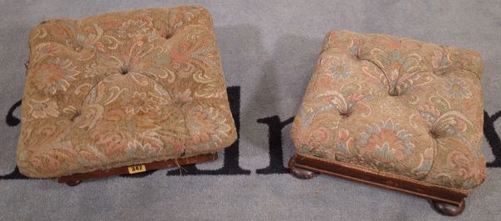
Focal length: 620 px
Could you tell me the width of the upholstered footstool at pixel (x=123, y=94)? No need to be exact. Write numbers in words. Three hundred seventy-six millimetres
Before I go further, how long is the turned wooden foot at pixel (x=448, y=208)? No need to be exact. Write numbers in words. Fifty-seven millimetres
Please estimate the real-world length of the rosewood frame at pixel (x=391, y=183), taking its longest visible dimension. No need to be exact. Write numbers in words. Three hundred forty millimetres
